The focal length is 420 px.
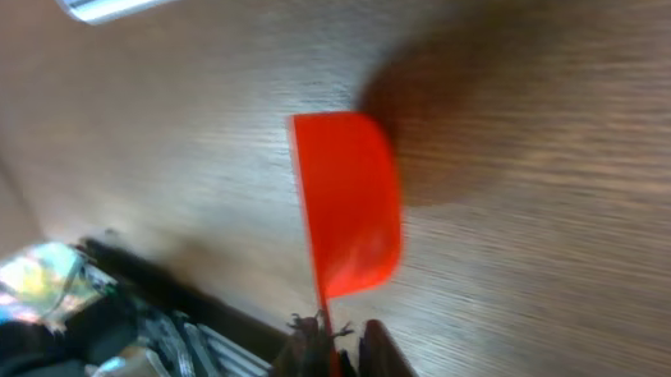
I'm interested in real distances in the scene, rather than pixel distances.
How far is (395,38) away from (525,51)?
3.8 centimetres

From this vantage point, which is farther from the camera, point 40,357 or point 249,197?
point 40,357

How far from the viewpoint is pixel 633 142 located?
95mm

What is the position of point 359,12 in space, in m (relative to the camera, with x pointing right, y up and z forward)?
(0.008, 0.054, 0.126)

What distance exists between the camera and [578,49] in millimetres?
93

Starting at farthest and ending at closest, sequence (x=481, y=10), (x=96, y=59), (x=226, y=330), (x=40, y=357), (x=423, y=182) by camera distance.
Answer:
1. (x=40, y=357)
2. (x=226, y=330)
3. (x=96, y=59)
4. (x=423, y=182)
5. (x=481, y=10)

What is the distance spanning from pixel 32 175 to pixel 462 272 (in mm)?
696

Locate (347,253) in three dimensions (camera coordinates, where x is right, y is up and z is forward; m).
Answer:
(0.003, -0.017, 0.106)

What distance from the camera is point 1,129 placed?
1.996ft

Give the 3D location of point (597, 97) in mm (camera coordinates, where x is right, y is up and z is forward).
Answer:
(62, 21, 95)

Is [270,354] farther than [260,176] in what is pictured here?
Yes

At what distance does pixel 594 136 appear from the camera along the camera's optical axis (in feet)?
0.326

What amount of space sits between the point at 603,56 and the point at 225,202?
0.205 meters

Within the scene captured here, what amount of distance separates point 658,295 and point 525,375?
0.064 metres

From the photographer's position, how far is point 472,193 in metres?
0.131

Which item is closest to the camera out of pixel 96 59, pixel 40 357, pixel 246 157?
pixel 246 157

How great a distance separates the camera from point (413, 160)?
0.461ft

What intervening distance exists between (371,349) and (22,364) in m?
0.392

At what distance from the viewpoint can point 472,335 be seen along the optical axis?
164 mm

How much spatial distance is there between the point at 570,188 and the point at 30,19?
382 mm

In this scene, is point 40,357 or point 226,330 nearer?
point 226,330

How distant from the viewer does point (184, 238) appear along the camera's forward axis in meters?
0.326

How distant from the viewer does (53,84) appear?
0.355 m
